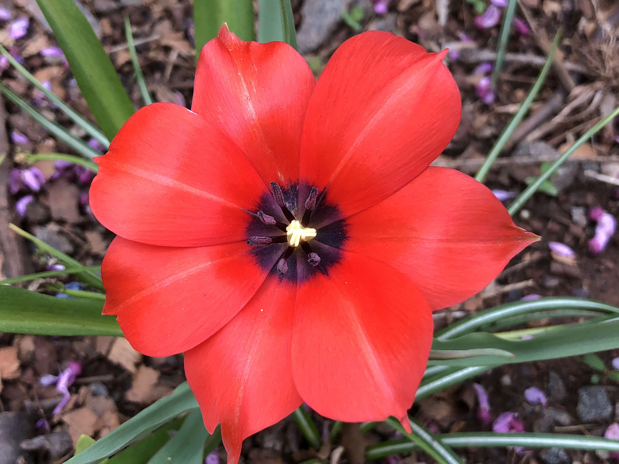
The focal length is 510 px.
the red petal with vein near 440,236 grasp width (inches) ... 1.4
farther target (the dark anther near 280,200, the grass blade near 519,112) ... grass blade
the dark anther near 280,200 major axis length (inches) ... 0.5
